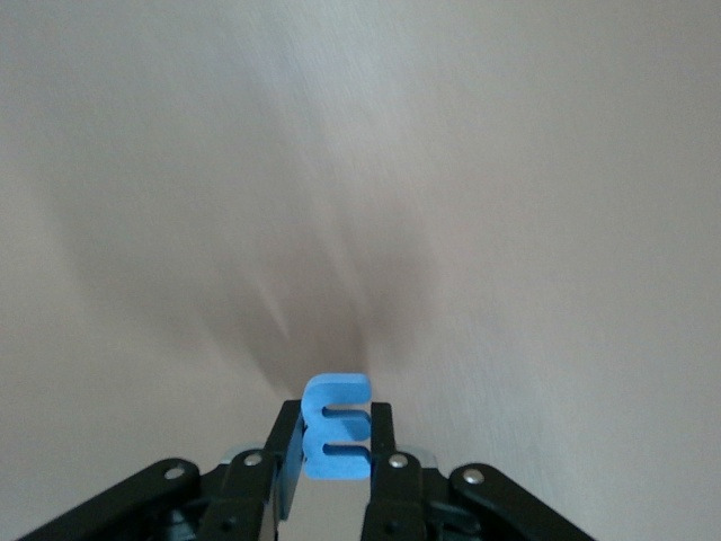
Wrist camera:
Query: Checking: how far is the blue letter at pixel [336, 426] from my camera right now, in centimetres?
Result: 14.3
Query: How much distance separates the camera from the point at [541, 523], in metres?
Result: 0.093
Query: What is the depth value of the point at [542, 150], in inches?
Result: 6.5
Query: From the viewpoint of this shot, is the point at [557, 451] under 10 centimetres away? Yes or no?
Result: no
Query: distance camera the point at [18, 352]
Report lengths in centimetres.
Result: 18.0
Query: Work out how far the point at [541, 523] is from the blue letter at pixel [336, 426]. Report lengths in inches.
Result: 2.7
